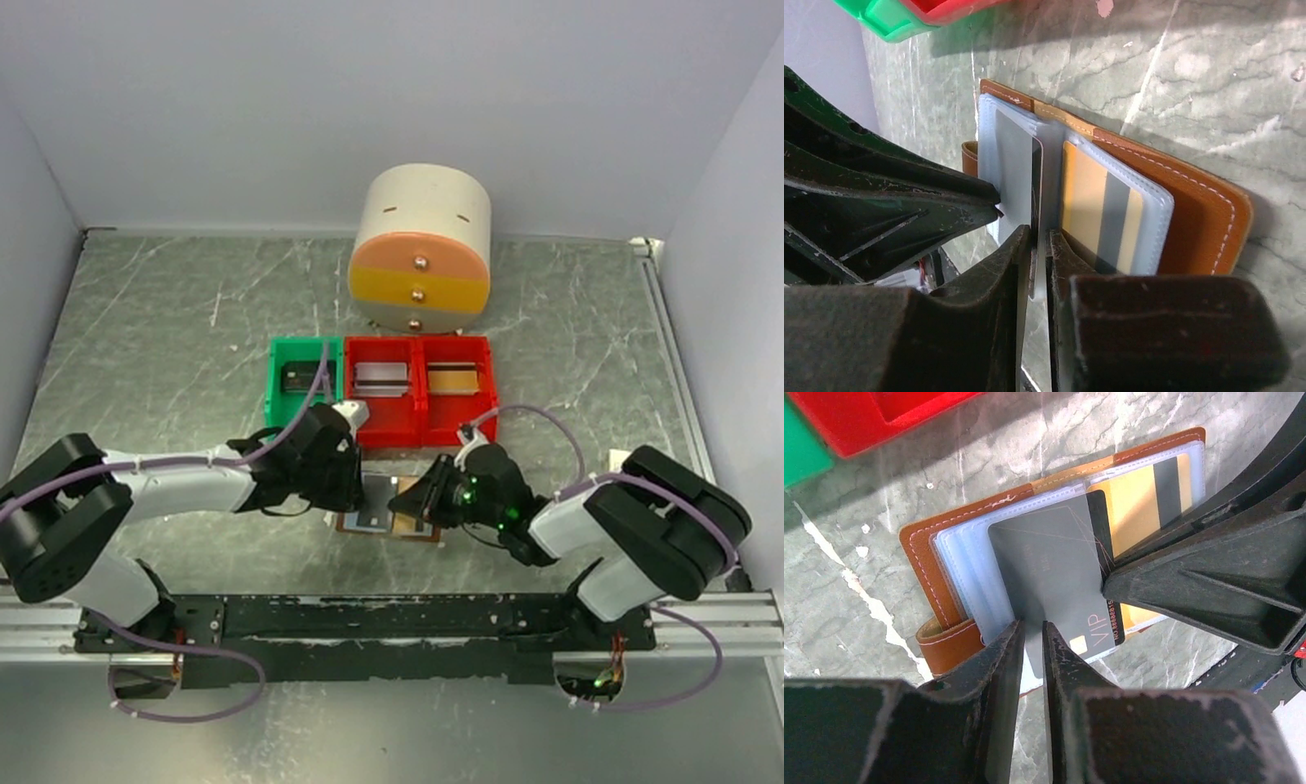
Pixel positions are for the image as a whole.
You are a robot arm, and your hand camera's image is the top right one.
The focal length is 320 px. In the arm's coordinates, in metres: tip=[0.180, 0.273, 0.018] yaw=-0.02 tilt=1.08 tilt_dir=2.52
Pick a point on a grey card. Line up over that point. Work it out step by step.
Grey card: pixel (1016, 163)
Going straight down, the gripper lands at: (1044, 229)
Error right in the image ≈ -0.024 m
Error up in the image ≈ 0.027 m
Image right, in the arm's axes = (cos(yaw), sin(yaw)) = (cos(-0.02), sin(-0.02)) = (1.000, -0.020)
Image up, in the arm's axes = (-sin(yaw), cos(yaw)) = (0.020, 1.000)
Move = error right × image right + error up × image up = -0.024 × (1.000, -0.020) + 0.027 × (0.020, 1.000) = (-0.023, 0.027) m
Goal = tip + move = (0.180, 0.273) + (-0.023, 0.027) = (0.157, 0.300) m
Length of the move = √((-0.023)² + 0.027²) = 0.035 m
Already lined up (within 0.02 m)? 0.035 ≥ 0.02, so no
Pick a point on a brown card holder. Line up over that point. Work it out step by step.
Brown card holder: pixel (1207, 221)
Going straight down, the gripper lands at: (1044, 229)
Error right in the image ≈ 0.071 m
Error up in the image ≈ 0.032 m
Image right, in the arm's axes = (cos(yaw), sin(yaw)) = (cos(-0.02), sin(-0.02)) = (1.000, -0.020)
Image up, in the arm's axes = (-sin(yaw), cos(yaw)) = (0.020, 1.000)
Move = error right × image right + error up × image up = 0.071 × (1.000, -0.020) + 0.032 × (0.020, 1.000) = (0.072, 0.031) m
Goal = tip + move = (0.180, 0.273) + (0.072, 0.031) = (0.252, 0.304) m
Length of the move = √(0.072² + 0.031²) = 0.078 m
Already lined up (within 0.02 m)? 0.078 ≥ 0.02, so no
